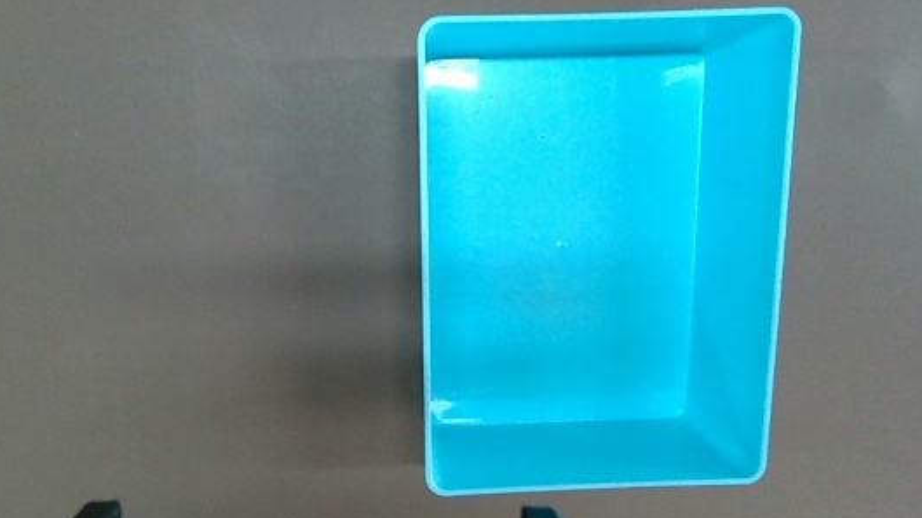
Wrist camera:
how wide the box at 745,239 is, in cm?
25.2 cm
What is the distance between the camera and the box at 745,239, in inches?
18.7 in
